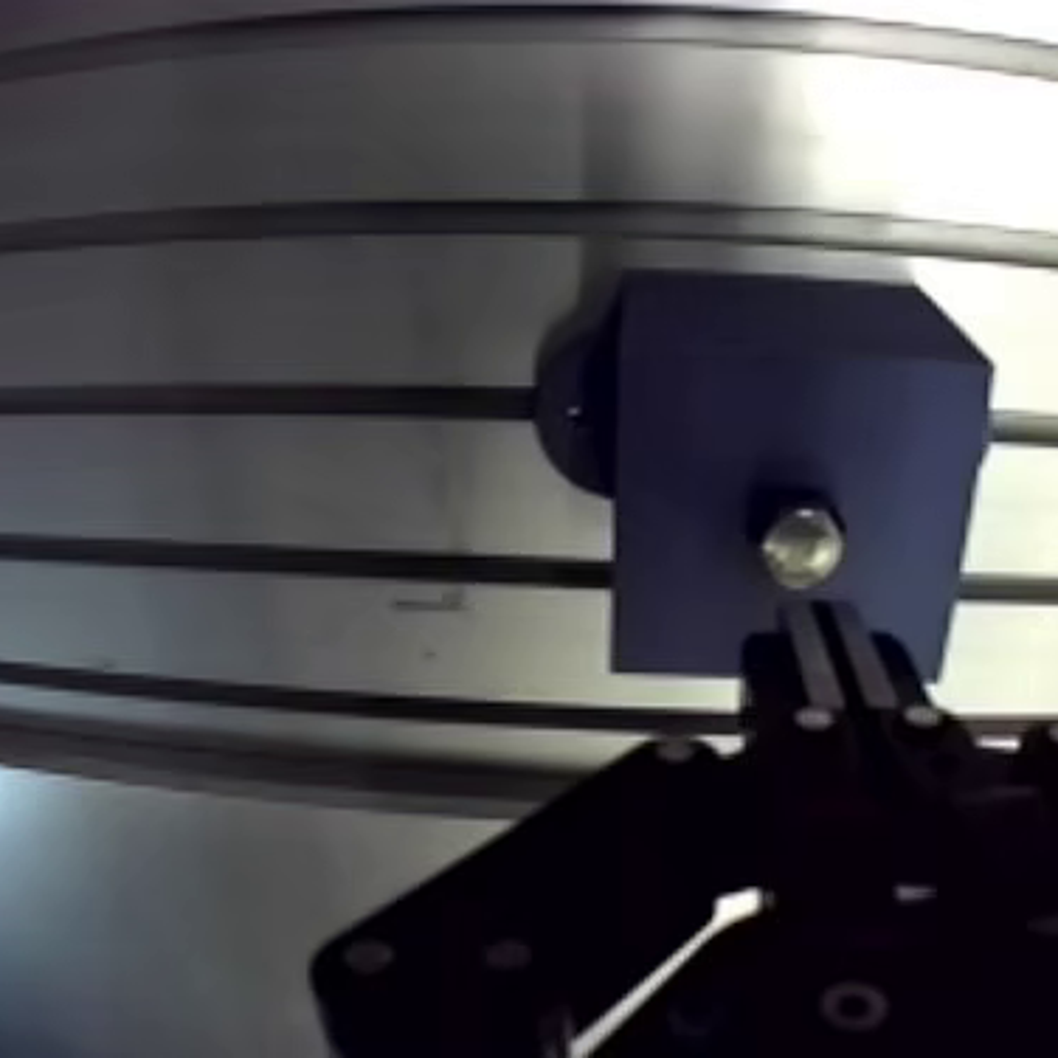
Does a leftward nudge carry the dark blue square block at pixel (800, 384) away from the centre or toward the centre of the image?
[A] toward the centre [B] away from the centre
A

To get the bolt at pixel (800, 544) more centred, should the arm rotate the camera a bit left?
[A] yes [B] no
B

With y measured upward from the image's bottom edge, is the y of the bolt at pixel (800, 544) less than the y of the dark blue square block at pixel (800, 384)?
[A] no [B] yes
B

